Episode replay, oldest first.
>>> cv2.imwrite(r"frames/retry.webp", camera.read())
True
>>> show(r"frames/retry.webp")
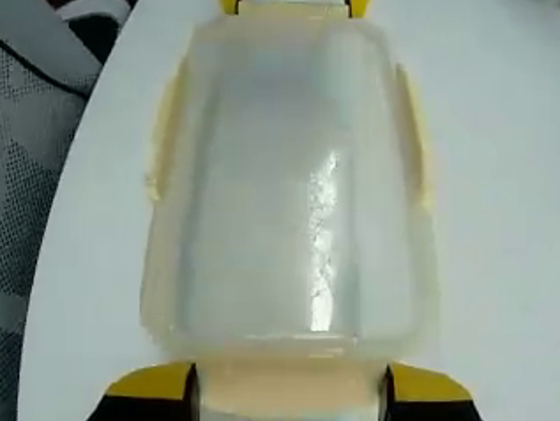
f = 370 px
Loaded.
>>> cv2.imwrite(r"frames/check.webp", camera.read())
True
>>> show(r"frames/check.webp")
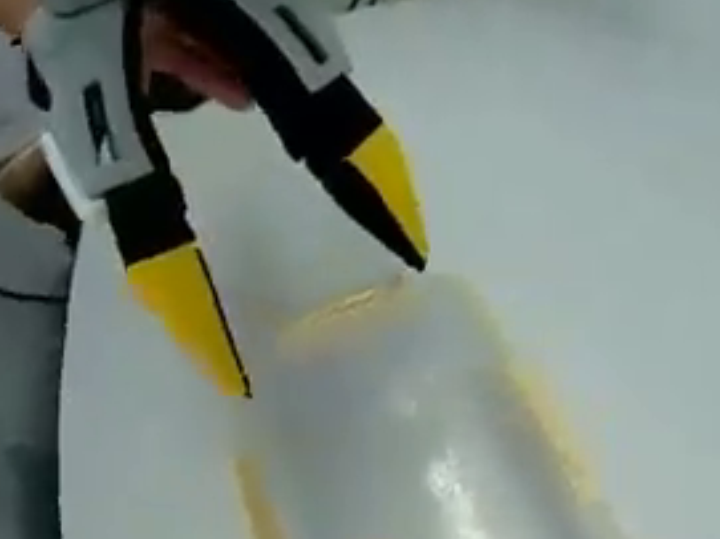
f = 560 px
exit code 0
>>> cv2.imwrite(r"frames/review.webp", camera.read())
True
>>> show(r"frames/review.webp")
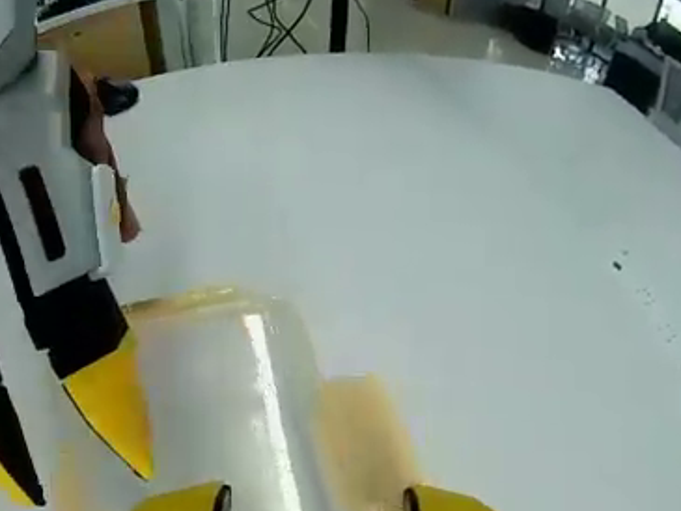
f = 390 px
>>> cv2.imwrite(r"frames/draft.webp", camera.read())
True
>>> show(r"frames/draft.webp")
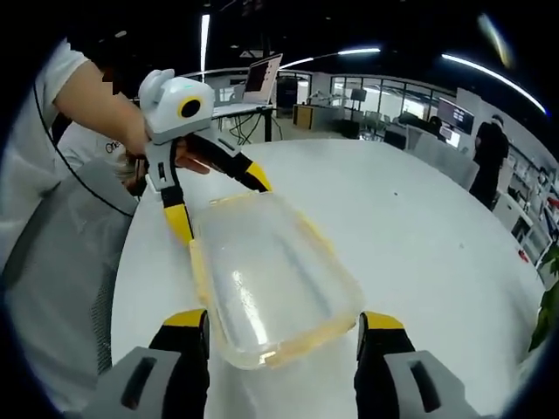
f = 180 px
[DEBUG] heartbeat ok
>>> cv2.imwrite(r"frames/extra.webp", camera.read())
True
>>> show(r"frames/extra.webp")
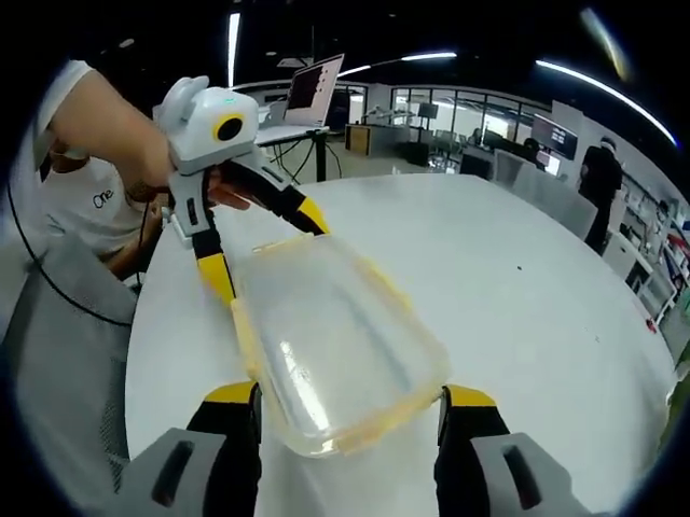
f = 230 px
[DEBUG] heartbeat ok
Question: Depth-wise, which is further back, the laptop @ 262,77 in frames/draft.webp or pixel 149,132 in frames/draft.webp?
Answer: The laptop @ 262,77 in frames/draft.webp.

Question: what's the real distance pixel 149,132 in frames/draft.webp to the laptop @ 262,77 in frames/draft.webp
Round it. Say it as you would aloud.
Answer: Seventy-two centimetres.

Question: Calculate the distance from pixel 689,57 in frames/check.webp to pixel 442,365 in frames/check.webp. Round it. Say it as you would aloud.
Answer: Forty-one centimetres.

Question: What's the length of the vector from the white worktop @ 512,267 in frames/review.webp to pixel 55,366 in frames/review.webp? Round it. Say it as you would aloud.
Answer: Thirty-one centimetres.

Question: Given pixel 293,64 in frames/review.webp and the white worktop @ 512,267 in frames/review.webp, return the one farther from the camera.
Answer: Pixel 293,64 in frames/review.webp.

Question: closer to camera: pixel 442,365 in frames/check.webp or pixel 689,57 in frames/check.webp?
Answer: Pixel 442,365 in frames/check.webp.

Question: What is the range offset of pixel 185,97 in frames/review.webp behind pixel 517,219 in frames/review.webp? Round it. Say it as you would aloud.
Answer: Eleven centimetres.

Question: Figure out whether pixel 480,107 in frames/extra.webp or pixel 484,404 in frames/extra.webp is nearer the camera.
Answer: Pixel 484,404 in frames/extra.webp.

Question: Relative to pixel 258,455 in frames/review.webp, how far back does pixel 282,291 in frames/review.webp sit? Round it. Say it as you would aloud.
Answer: Eight centimetres.

